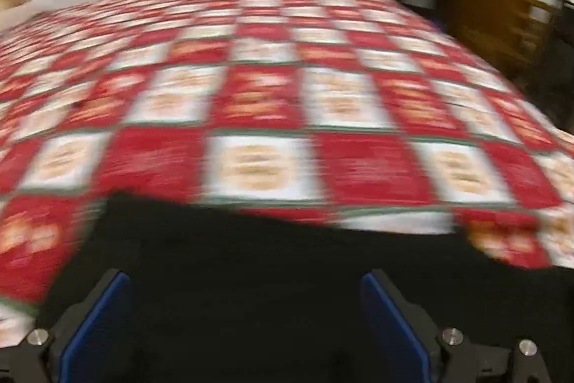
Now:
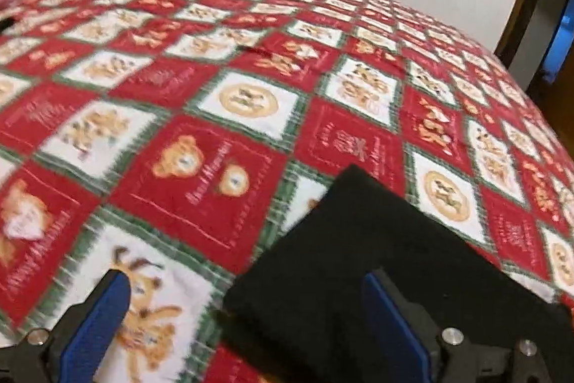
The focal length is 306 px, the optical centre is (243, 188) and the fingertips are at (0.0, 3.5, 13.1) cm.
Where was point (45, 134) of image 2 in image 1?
out of view
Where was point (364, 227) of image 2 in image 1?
[119, 242]
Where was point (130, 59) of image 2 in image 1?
out of view
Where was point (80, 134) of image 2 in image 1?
out of view
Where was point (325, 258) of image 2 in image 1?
[83, 280]
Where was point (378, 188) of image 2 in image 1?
[136, 200]
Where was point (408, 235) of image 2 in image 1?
[159, 233]
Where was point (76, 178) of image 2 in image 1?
out of view
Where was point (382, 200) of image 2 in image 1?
[137, 210]
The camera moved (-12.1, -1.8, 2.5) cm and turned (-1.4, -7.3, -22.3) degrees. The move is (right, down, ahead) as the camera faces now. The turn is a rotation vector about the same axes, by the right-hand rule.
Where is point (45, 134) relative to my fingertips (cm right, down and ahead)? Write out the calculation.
Same point in image 1: out of view, so can't triangulate
Estimated depth: about 19.8 cm
Right of the camera: about -15.3 cm
Down from the camera: about -4.2 cm
Offset = (right, down, depth) - fingertips = (-15.3, -4.2, 19.8) - (0.0, 3.5, 13.1) = (-15.3, -7.7, 6.7) cm
Would closing now pinch that exact spot? no
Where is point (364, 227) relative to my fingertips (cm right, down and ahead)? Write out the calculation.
Same point in image 1: (119, 242)
Lens distortion: too large to triangulate
Estimated depth: about 15.2 cm
Right of the camera: about 6.4 cm
Down from the camera: about 2.0 cm
Offset = (right, down, depth) - fingertips = (6.4, 2.0, 15.2) - (0.0, 3.5, 13.1) = (6.4, -1.5, 2.1) cm
Would closing now pinch that exact spot? no
